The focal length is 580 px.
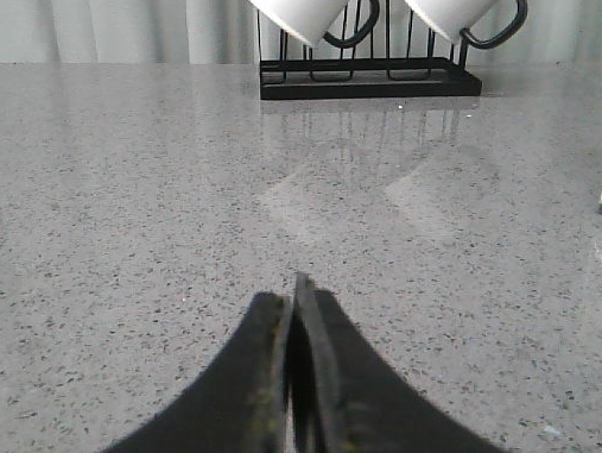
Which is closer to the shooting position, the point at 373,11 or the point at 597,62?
the point at 373,11

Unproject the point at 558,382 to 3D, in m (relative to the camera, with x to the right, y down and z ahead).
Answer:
(0.097, 0.058, 0.226)

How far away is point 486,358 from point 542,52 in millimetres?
630

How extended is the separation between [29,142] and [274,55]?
1.185ft

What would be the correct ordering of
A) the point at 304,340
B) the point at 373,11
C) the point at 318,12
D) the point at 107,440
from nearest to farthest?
the point at 304,340 < the point at 107,440 < the point at 318,12 < the point at 373,11

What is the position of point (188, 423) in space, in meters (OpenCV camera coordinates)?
(-0.013, 0.023, 0.071)

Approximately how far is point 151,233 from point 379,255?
5.07 inches

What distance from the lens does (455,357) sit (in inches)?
9.36

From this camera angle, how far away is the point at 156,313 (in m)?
0.263

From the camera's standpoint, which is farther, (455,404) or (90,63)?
(90,63)

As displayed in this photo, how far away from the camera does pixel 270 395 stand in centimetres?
7.9

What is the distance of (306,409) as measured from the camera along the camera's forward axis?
94 millimetres

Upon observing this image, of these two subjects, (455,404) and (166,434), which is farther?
(455,404)

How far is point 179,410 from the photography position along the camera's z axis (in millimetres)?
74

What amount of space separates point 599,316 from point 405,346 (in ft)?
0.295

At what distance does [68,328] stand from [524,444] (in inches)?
7.26

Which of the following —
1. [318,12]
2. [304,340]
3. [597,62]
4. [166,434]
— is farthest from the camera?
[597,62]

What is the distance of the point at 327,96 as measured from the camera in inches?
22.97

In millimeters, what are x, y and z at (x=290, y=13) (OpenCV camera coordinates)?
(-9, -189, 508)

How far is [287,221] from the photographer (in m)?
0.342

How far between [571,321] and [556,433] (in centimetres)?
6.9

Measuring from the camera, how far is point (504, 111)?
544mm

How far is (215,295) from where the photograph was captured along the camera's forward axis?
27.6cm
